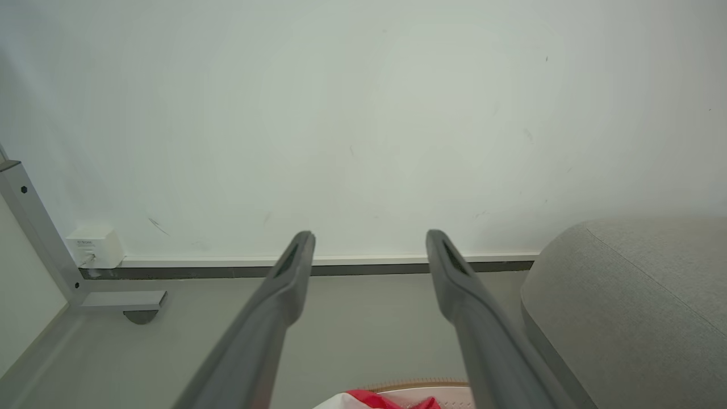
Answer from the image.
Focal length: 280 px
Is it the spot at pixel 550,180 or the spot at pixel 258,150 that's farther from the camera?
the spot at pixel 550,180
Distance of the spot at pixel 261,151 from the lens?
625 millimetres
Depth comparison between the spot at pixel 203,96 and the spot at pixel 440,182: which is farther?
the spot at pixel 440,182
